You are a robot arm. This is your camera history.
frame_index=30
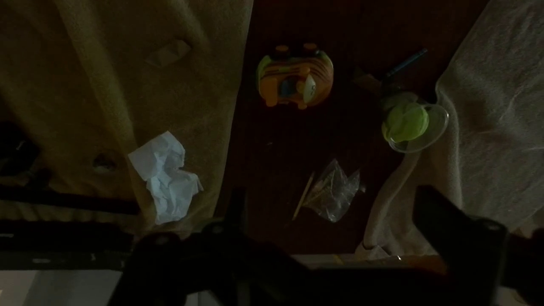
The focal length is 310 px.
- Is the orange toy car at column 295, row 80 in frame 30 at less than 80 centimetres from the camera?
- yep
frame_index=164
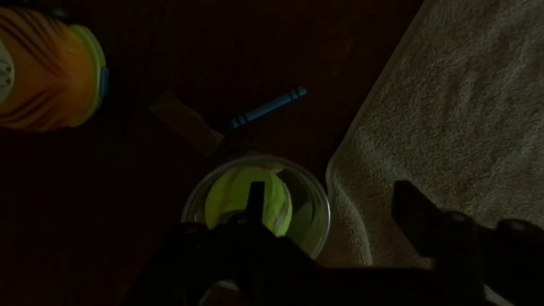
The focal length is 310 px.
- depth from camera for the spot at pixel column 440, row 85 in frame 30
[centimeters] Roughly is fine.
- 57 centimetres
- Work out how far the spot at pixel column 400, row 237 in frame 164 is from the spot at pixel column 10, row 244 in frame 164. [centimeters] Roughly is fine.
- 39 centimetres
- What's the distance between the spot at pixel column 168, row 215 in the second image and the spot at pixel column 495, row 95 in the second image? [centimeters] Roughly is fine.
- 35 centimetres
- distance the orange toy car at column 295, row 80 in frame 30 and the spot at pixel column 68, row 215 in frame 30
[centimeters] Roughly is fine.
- 54 centimetres
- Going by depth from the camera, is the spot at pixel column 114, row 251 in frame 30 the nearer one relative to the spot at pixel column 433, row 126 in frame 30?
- nope
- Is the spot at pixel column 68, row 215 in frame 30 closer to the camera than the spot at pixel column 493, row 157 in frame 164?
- nope
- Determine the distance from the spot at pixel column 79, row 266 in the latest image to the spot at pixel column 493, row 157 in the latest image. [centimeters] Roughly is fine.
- 44 centimetres
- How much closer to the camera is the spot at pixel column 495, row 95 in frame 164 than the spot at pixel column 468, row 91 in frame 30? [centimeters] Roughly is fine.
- 27 centimetres
